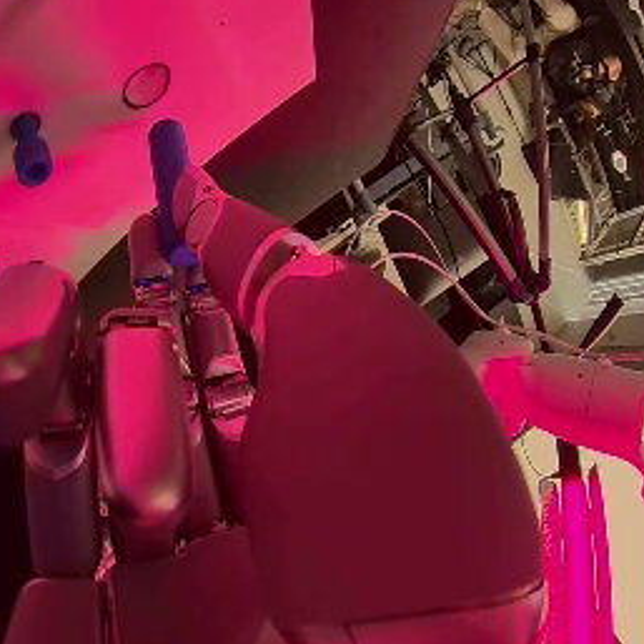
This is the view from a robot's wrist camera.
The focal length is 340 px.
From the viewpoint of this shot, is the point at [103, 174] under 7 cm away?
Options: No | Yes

No

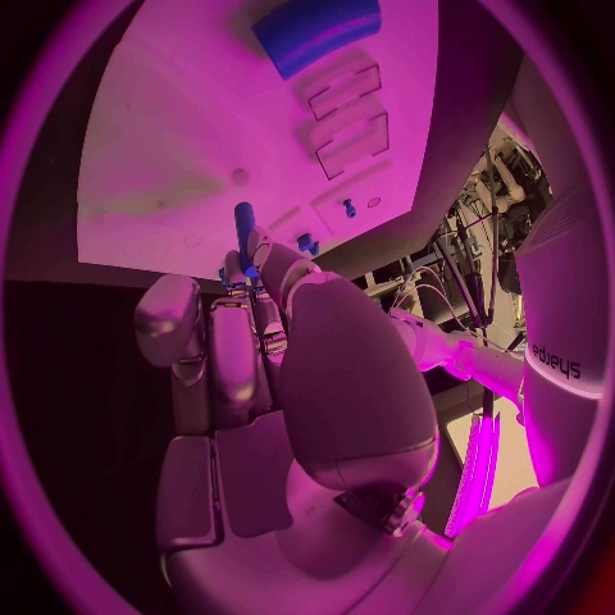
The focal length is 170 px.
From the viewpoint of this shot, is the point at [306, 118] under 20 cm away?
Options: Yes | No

Yes

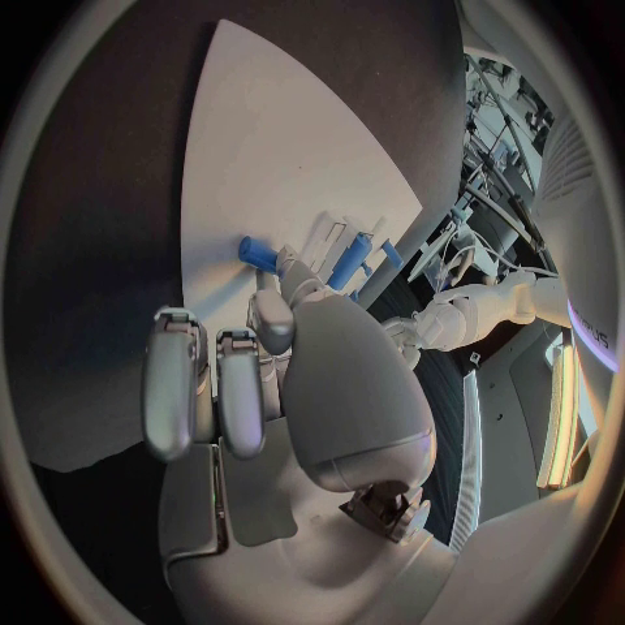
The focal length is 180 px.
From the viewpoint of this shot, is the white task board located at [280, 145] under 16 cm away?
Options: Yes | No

Yes

